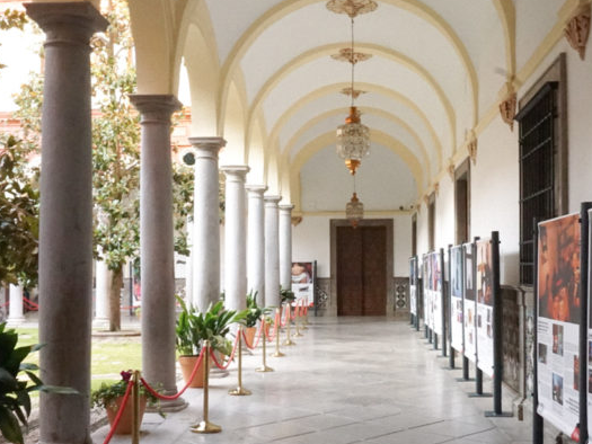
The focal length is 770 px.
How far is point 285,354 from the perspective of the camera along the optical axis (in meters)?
14.1

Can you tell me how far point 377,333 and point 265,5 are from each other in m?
10.00

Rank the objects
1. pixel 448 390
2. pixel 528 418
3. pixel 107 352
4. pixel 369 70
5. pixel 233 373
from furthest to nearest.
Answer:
pixel 369 70
pixel 107 352
pixel 233 373
pixel 448 390
pixel 528 418

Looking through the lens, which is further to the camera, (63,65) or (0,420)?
(63,65)

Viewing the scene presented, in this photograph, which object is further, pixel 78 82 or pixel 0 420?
pixel 78 82

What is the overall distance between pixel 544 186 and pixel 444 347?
5880 mm

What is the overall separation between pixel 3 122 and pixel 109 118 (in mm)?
8395

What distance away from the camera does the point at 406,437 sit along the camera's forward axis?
21.7 feet

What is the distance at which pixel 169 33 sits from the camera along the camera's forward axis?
8228mm

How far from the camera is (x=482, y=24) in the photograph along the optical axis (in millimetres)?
10747

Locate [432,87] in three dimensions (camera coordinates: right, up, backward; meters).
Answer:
(2.71, 2.66, -15.20)

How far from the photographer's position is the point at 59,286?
5.43m

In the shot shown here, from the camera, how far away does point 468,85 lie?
12.3m

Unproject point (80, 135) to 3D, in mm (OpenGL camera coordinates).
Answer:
(-1526, 608, -5665)

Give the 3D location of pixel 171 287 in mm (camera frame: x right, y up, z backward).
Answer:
(-1276, -689, -8062)

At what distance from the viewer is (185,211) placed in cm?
1717

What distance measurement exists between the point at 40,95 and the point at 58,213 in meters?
12.8

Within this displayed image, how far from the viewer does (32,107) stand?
1742 cm

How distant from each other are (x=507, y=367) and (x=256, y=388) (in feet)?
10.6

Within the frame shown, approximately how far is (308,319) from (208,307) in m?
14.3

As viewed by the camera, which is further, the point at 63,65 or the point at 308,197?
the point at 308,197

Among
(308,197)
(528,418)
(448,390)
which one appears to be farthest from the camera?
(308,197)

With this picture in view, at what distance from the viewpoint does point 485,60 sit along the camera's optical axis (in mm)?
10747
